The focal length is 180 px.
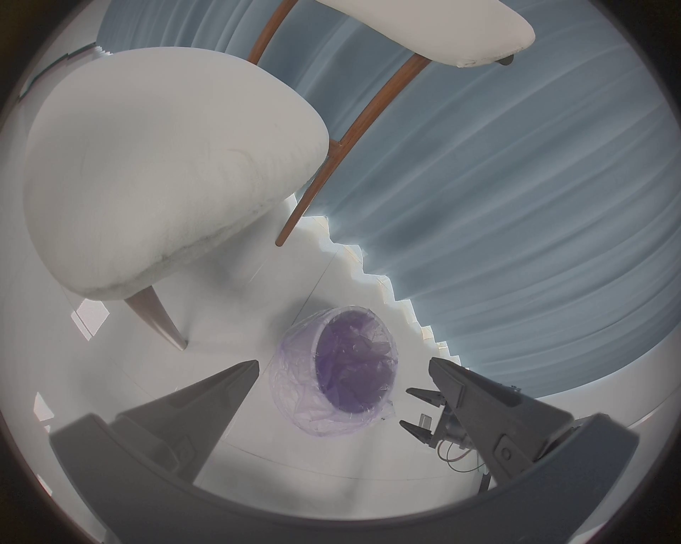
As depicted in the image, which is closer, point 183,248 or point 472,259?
point 183,248

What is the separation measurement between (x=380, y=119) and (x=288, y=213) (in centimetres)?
46.6

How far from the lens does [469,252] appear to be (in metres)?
0.603

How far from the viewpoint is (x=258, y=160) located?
0.116m

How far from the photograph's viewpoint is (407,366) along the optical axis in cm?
77.9

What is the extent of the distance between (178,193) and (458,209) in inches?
24.58

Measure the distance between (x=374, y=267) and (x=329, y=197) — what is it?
332mm

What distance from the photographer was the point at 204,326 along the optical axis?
1.277 feet

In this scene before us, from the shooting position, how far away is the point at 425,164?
41.7 centimetres

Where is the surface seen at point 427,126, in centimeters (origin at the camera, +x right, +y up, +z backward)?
(24.3, 40.5, -39.7)

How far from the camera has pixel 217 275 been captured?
0.455 m

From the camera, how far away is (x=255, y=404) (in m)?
0.385

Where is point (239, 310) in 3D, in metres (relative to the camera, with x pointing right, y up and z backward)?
(-0.275, -0.105, -0.462)

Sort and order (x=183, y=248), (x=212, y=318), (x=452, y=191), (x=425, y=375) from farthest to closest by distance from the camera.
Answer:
1. (x=425, y=375)
2. (x=452, y=191)
3. (x=212, y=318)
4. (x=183, y=248)

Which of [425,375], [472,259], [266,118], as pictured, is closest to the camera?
[266,118]

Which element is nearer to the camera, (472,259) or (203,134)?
(203,134)

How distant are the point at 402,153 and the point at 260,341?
0.682m

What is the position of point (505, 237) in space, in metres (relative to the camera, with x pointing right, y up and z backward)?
(0.573, 0.122, -0.501)

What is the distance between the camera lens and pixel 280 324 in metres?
0.519

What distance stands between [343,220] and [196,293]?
53.1 cm

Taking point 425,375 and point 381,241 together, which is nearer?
point 381,241

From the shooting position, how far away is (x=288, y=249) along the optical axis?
63.6cm

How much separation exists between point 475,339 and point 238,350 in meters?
1.146
